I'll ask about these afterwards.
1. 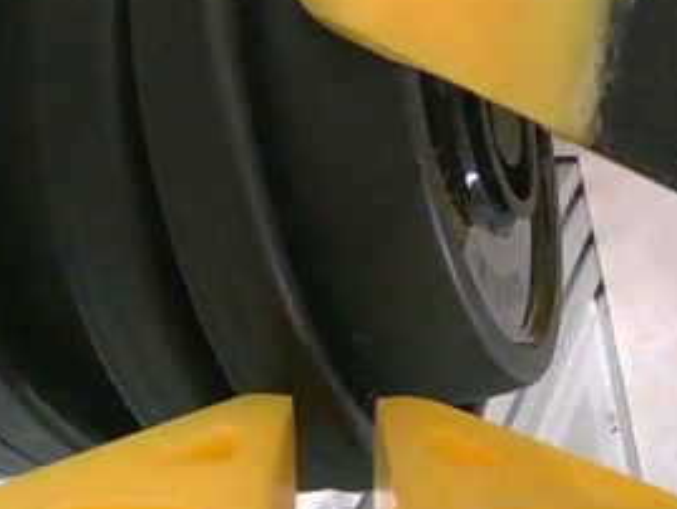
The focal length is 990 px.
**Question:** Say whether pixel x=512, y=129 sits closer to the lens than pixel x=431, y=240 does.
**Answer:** No.

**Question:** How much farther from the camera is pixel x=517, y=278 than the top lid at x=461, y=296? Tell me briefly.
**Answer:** That's about 2 cm.

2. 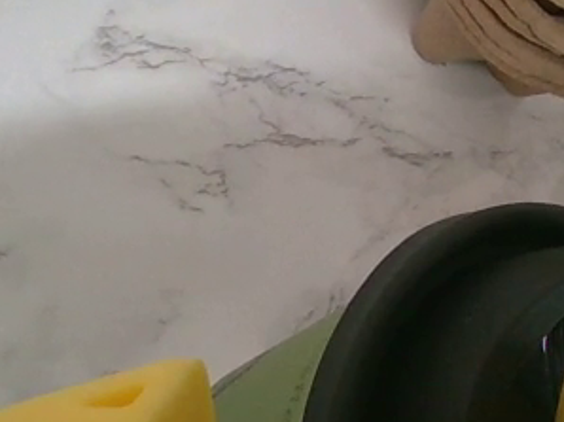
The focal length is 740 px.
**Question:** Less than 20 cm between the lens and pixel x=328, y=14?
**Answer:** No.

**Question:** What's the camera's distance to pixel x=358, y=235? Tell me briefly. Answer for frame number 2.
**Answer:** 23 cm, roughly.

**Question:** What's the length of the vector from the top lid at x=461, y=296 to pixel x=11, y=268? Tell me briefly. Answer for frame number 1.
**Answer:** Roughly 5 cm.

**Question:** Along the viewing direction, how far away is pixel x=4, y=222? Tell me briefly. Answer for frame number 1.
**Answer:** I'd estimate 10 cm.

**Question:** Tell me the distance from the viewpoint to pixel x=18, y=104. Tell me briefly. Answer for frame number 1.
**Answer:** Approximately 10 cm.

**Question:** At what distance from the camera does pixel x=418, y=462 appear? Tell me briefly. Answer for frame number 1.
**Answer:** Maybe 8 cm.

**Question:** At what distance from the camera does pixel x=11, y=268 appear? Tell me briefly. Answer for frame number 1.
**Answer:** 10 cm, roughly.

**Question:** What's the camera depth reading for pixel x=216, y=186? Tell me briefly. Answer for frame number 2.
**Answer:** 22 cm.

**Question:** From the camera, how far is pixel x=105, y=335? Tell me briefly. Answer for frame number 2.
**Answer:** I'd say 19 cm.

